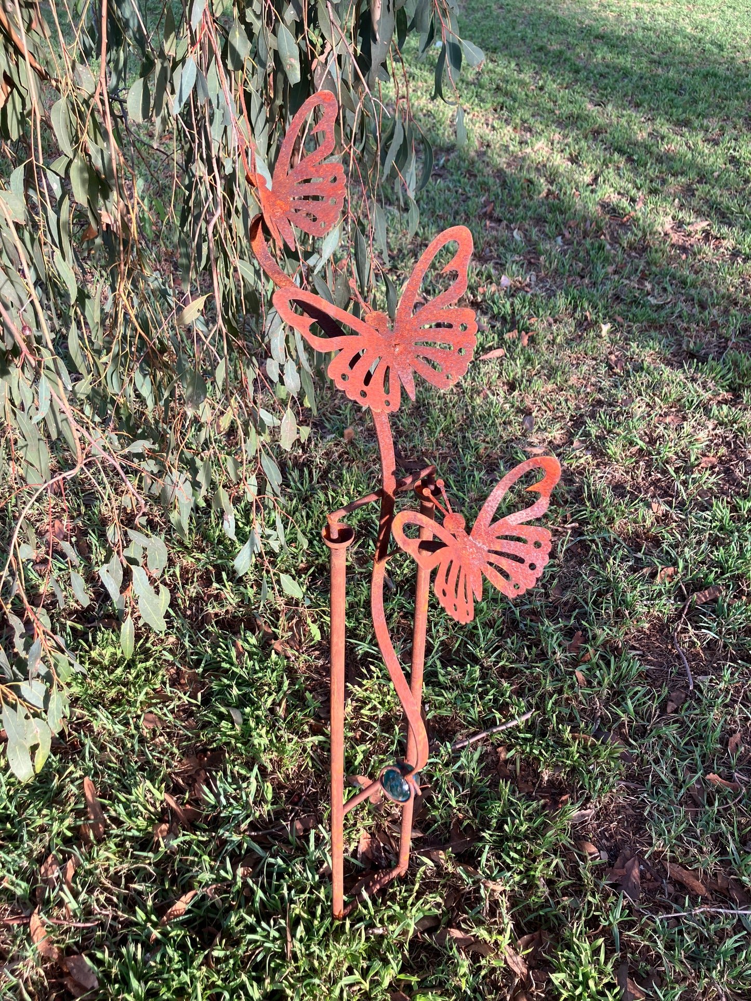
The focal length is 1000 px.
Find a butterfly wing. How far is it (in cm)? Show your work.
Pixel: (436, 318)
Edges: (413, 398), (451, 226)
Apparent size = √((451 − 413)² + (398 − 226)²) = 176 px
Physical size ≈ 18.5 cm
Depth = focal length × physical size / apparent size = 1000 × 18.5 / 176 = 105.1 cm
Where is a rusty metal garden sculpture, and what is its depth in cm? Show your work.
Pixel: (378, 387)
Edges: (324, 93), (402, 874)
Apparent size = √((402 − 324)² + (874 − 93)²) = 785 px
Physical size ≈ 83.2 cm
Depth = focal length × physical size / apparent size = 1000 × 83.2 / 785 = 106.0 cm
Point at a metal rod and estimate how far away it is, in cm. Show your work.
Pixel: (339, 706)
Edges: (336, 916), (341, 525)
Apparent size = √((341 − 336)² + (916 − 525)²) = 391 px
Physical size ≈ 47.4 cm
Depth = focal length × physical size / apparent size = 1000 × 47.4 / 391 = 121.2 cm
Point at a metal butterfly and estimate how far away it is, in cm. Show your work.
Pixel: (397, 341)
Edges: (317, 350), (472, 310)
Apparent size = √((472 − 317)² + (350 − 310)²) = 160 px
Physical size ≈ 16.6 cm
Depth = focal length × physical size / apparent size = 1000 × 16.6 / 160 = 103.8 cm
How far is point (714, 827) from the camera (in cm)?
154.2
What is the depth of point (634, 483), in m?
2.20
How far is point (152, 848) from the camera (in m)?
1.50
